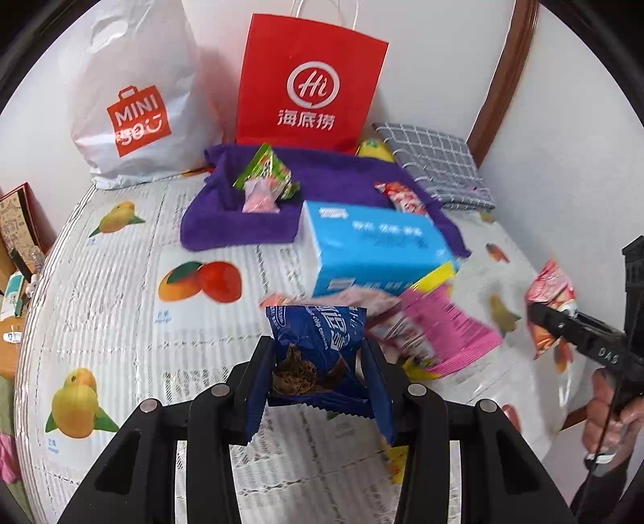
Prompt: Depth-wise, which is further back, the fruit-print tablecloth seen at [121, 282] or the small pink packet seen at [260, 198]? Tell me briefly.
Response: The small pink packet is deeper.

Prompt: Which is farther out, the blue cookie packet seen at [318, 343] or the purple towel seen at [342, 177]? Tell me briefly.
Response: The purple towel, by depth.

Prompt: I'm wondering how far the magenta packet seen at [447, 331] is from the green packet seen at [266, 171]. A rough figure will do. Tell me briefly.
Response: Roughly 27 cm in a straight line.

